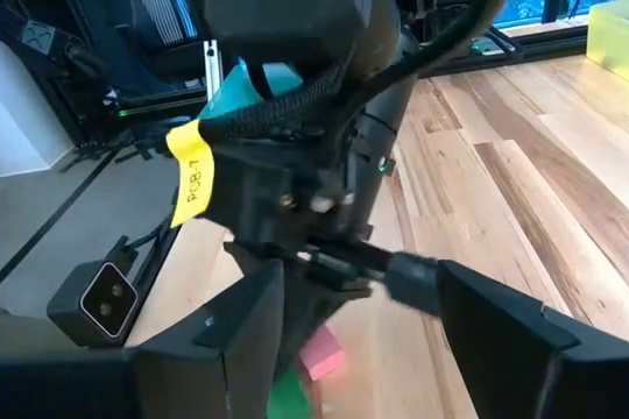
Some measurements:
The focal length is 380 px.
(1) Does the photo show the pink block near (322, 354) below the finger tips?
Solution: Yes
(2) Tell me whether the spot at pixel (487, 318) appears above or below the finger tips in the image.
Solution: Below
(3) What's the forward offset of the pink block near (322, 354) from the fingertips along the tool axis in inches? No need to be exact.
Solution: 4
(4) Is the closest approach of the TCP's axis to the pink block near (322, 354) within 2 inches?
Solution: No
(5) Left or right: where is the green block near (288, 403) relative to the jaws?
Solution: left
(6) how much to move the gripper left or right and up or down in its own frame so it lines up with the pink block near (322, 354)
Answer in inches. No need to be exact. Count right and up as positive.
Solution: (-1, -4)
